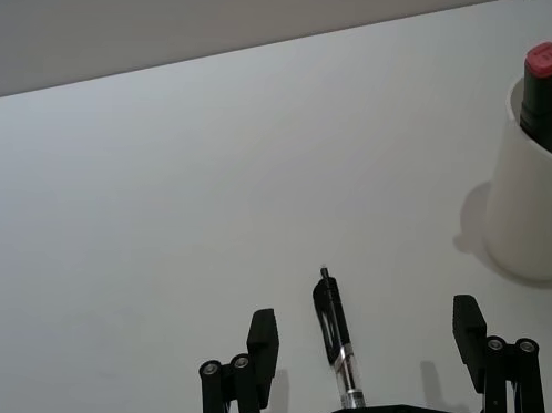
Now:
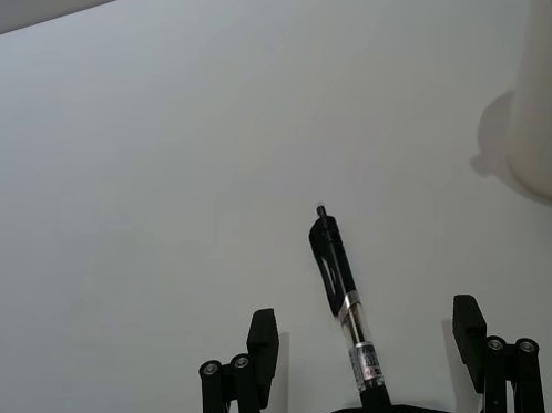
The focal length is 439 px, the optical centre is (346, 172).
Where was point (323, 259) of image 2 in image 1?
[323, 315]
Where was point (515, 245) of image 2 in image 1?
[487, 315]
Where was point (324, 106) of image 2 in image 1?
[330, 181]
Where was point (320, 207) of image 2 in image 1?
[324, 269]
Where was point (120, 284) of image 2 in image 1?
[144, 326]
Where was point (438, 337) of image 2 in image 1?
[418, 392]
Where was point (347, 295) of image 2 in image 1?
[343, 347]
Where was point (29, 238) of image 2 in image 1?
[65, 279]
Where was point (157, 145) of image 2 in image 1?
[184, 203]
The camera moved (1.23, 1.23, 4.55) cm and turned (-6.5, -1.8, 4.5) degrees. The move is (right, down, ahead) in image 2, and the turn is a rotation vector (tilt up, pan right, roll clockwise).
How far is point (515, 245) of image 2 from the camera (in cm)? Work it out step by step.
Same point in image 1: (487, 315)
Lens distortion: small
Without the rotation = (487, 315) rotated by (6.5, 1.8, -4.5) degrees = (507, 251)
Shift in x = 507 - 515 = -8 px, too small to triangulate
Estimated depth ≈ 22.5 cm
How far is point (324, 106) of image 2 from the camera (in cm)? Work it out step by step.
Same point in image 1: (330, 181)
Lens distortion: small
Without the rotation = (330, 181) rotated by (6.5, 1.8, -4.5) degrees = (343, 132)
Shift in y = 132 - 106 = 26 px
Pixels from centre = 132 - 172 = -40 px
Depth = (focal length × move down - pixels from centre × move ahead) / shift = (439 × 1.23 - (-40) × 4.55) / 26 = (539.97 - (-182)) / 26 = 721.97 / 26 = 27.8 cm
